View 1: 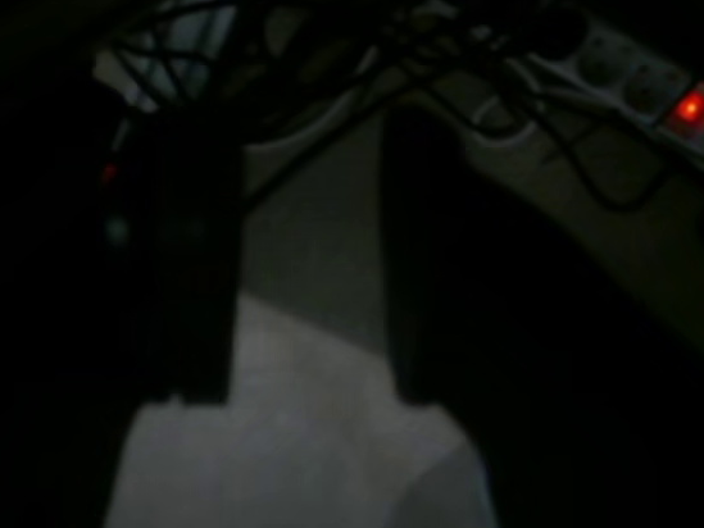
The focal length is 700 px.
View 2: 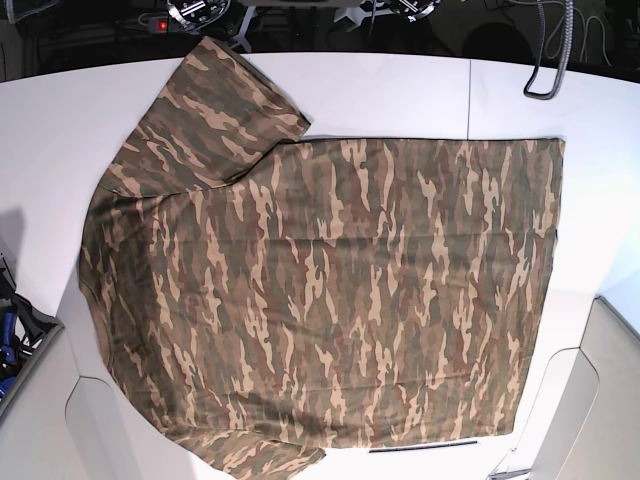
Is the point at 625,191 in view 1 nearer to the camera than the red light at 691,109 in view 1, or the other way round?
The red light at 691,109 in view 1 is closest.
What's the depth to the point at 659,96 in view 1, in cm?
It's about 69.3 centimeters away.
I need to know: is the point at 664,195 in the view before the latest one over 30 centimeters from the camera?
yes
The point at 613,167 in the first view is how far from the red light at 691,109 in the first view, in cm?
About 14.6 centimeters, straight-line.
